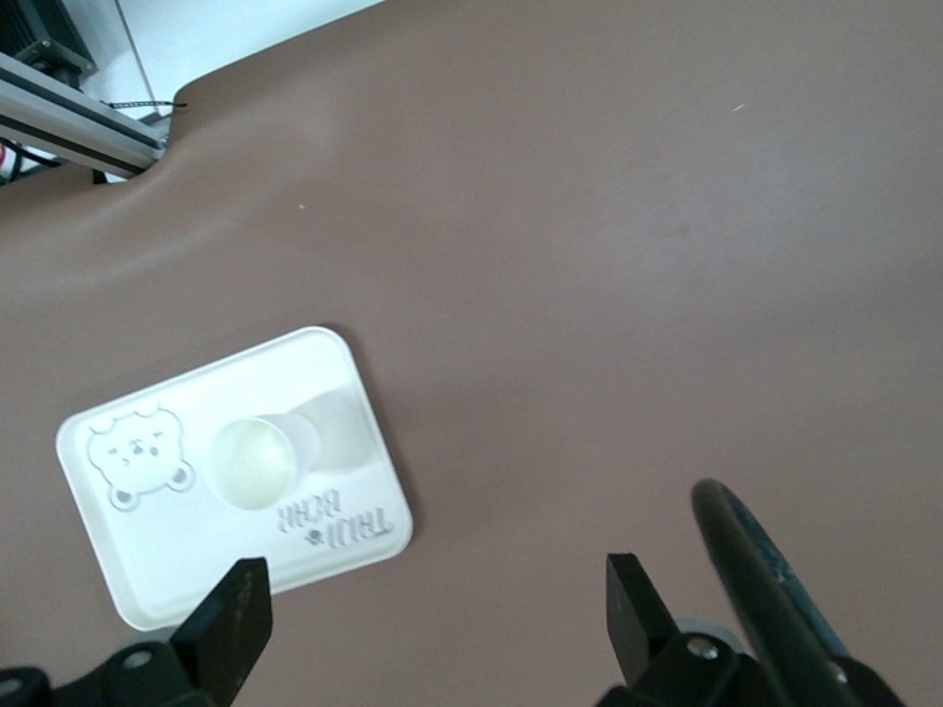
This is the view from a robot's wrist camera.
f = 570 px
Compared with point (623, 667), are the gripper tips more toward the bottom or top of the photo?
The gripper tips are nearer the top of the photo than point (623, 667).
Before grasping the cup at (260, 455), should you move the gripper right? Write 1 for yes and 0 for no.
0
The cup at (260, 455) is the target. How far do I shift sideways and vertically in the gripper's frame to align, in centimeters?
You'd move 18.1 cm left and 7.1 cm down.
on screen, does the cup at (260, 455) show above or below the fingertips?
In the image, the cup at (260, 455) is above the fingertips.
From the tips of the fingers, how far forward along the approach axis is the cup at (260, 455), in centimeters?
Around 34.6 cm forward.
